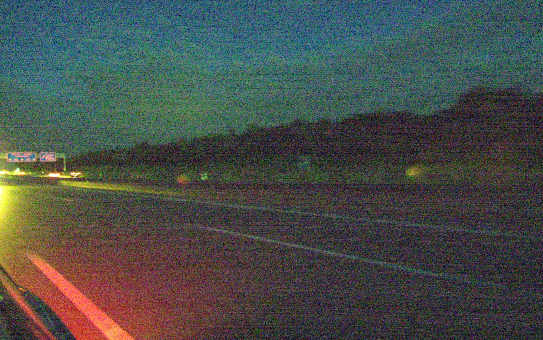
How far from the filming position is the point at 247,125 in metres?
51.3

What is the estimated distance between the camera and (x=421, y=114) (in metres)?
32.2

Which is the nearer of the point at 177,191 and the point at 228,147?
the point at 177,191

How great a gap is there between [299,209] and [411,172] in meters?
21.7

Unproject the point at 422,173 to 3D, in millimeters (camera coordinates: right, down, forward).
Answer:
(14996, 381, 27282)

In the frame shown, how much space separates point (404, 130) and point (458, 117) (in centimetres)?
538

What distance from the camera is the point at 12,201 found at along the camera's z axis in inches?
654

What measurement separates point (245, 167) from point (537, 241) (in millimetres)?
41637

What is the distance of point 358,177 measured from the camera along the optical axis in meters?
29.8

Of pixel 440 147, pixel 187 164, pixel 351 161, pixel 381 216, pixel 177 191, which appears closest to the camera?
pixel 381 216

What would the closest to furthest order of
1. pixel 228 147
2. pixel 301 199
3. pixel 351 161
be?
1. pixel 301 199
2. pixel 351 161
3. pixel 228 147

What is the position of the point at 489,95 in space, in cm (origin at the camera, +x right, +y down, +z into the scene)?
(2239, -716, 2844)

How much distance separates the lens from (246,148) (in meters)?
49.1

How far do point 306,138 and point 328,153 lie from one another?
13.8ft

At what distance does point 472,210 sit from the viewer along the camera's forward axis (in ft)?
25.9

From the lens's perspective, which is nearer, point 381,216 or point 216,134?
point 381,216

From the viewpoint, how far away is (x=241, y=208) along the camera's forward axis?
11.0m

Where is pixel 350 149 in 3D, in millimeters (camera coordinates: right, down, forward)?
(10534, -2441, 35570)

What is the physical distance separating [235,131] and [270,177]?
37.3 metres

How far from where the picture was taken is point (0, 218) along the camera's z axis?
9.87 meters

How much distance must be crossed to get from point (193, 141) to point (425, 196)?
60.1 meters

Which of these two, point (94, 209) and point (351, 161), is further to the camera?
point (351, 161)

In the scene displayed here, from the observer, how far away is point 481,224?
713 centimetres
